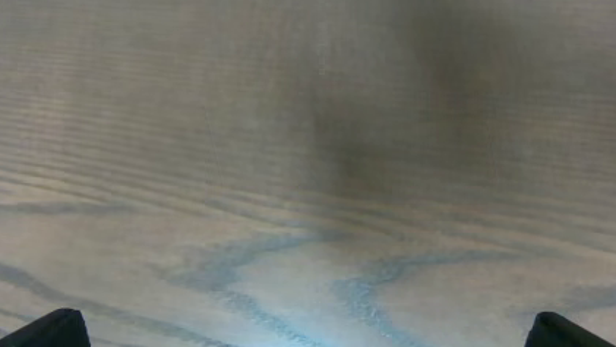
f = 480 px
distance camera the surface at (448,293)
Use metres. Approximately 0.28 m.
Which has the larger depth value, the surface at (9,163) or the surface at (463,283)? The surface at (9,163).
depth of the surface at (190,116)
Use metres. Approximately 0.33 m.
Work out how far the surface at (319,300) is from the camera's viewpoint. Use metres. Approximately 0.29 m.
